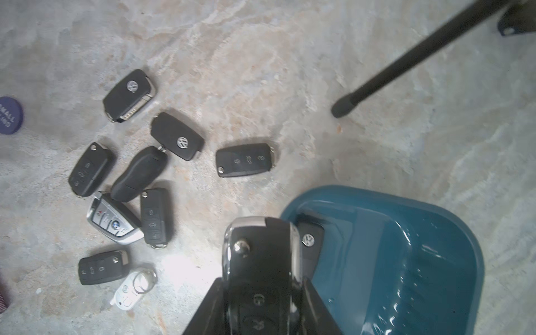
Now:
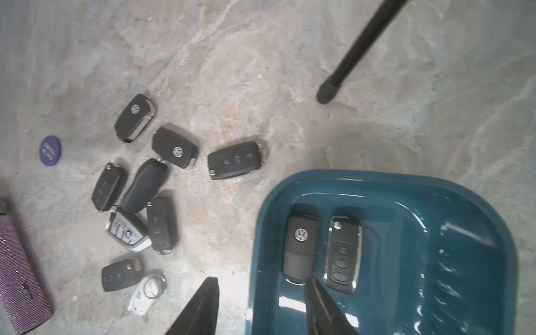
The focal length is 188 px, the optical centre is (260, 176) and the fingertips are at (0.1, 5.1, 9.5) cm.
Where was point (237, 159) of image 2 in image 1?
[248, 159]
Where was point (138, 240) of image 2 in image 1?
[127, 232]
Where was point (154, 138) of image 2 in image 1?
[153, 123]
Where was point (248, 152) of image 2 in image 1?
[261, 154]
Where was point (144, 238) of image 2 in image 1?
[135, 230]
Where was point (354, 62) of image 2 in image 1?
[377, 88]
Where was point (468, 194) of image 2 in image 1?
[457, 221]
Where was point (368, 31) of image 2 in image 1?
[398, 65]
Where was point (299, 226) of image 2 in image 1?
[307, 232]
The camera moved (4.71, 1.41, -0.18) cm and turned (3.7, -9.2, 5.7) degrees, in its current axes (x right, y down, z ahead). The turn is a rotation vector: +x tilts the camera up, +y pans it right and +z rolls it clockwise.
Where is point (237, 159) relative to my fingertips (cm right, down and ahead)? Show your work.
Match in image 1: (248, 159)
Lens distortion: small
With the camera's turn undone = (248, 159) rotated by (-3.7, 9.2, -5.7) degrees = (277, 171)
Parallax in x = 277 - 237 = 40 px
Pixels from centre = 277 - 260 = 17 px
Depth = (focal length * move right - pixels from centre * move ahead) / parallax = (188 * 4.71 - 17 * (-0.18)) / 40 = (885.48 - (-3.06)) / 40 = 888.54 / 40 = 22.2 cm
Right of the camera = (x - centre x) * depth / focal length = (237 - 260) * 22.2 / 188 = -2.7 cm
Down from the camera = (y - centre y) * depth / focal length = (159 - 176) * 22.2 / 188 = -2.0 cm
Offset = (right, down, depth) - fingertips = (-2.7, -2.0, 22.2) - (0.1, 5.1, 9.5) = (-2.8, -7.1, 12.7) cm
Between the fingers? no
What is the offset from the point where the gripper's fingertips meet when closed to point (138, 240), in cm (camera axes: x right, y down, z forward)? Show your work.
Match in image 1: (127, 232)
Lens distortion: small
With the camera's turn undone = (127, 232) rotated by (-3.7, 9.2, -5.7) degrees = (172, 250)
Parallax in x = 172 - 138 = 34 px
Pixels from centre = 172 - 260 = -88 px
Depth = (focal length * move right - pixels from centre * move ahead) / parallax = (188 * 4.71 - (-88) * (-0.18)) / 34 = (885.48 - 15.84) / 34 = 869.64 / 34 = 25.6 cm
Right of the camera ≈ -16.6 cm
Down from the camera ≈ 8.1 cm
Offset = (right, down, depth) - fingertips = (-16.6, 8.1, 25.6) - (0.1, 5.1, 9.5) = (-16.7, 3.0, 16.1) cm
Between the fingers? no
